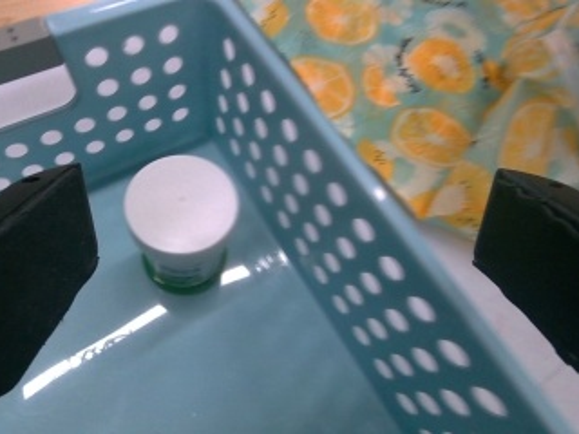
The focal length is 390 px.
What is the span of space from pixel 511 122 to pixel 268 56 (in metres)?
0.123

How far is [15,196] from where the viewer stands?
0.220ft

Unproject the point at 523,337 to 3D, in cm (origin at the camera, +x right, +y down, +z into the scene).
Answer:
(11.4, 5.9, 20.1)

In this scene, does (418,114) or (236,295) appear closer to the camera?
(236,295)

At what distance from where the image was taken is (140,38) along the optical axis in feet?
0.483

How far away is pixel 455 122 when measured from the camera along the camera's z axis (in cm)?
25.1

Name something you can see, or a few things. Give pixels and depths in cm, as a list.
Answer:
- white-lidded jar (181, 217): 13.4 cm

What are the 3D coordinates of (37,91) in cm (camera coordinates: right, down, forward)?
(-9.7, -4.9, 14.2)

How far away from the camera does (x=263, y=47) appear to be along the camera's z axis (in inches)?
5.44

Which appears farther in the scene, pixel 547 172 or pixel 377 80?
pixel 377 80

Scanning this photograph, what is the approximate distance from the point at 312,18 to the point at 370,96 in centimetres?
7.0

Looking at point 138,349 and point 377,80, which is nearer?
point 138,349

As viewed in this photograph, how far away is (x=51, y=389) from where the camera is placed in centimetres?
15.0

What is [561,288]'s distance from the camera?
0.222 ft

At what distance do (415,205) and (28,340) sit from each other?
192mm

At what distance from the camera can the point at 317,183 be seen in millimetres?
143

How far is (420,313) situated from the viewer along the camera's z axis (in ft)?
0.408

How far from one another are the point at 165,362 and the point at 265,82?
0.398 ft
